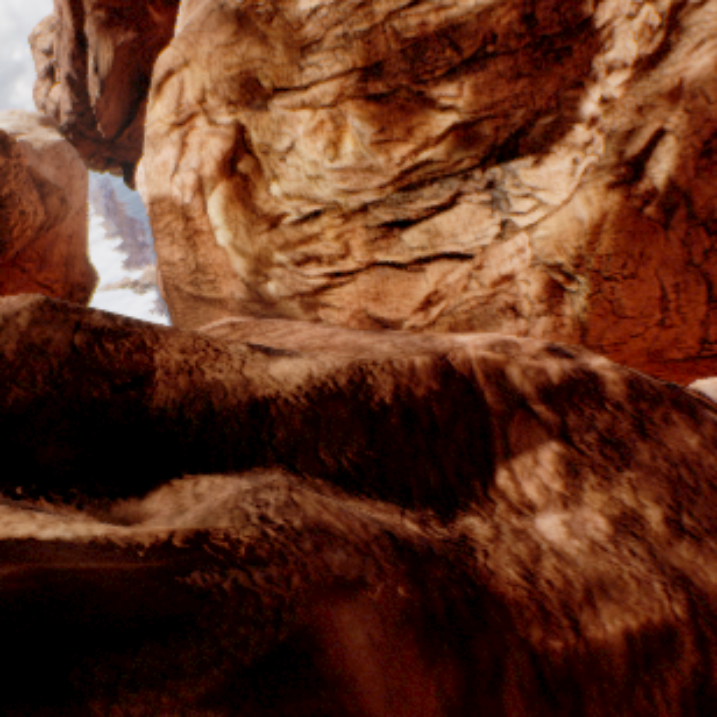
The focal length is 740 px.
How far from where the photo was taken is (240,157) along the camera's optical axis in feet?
87.9

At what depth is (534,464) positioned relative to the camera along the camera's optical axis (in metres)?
6.40

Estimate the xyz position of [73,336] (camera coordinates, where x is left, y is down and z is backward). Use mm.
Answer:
(2245, -170, -5581)

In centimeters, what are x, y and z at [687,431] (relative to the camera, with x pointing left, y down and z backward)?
(-286, 72, -733)

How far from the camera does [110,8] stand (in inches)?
1759

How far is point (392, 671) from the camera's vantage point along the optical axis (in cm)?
392

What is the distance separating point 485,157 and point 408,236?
336 centimetres

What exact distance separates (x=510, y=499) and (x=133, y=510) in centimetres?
294

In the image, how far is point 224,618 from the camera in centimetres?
345

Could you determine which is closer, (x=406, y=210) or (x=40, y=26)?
(x=406, y=210)

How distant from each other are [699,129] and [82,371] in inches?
897

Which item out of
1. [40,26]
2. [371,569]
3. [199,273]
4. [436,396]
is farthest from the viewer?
[40,26]

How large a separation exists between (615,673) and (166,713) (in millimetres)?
3126

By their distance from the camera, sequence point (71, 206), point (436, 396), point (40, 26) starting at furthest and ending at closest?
point (40, 26) > point (71, 206) > point (436, 396)

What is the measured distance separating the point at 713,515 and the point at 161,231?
25054 mm

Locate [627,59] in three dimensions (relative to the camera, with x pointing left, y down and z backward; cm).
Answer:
(-732, -835, -2435)

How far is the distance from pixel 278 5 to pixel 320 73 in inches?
107

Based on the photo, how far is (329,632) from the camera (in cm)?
376

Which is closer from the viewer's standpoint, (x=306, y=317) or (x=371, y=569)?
(x=371, y=569)

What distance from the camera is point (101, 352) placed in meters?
5.58

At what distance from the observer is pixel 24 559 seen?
10.1 ft

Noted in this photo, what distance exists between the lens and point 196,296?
92.6ft
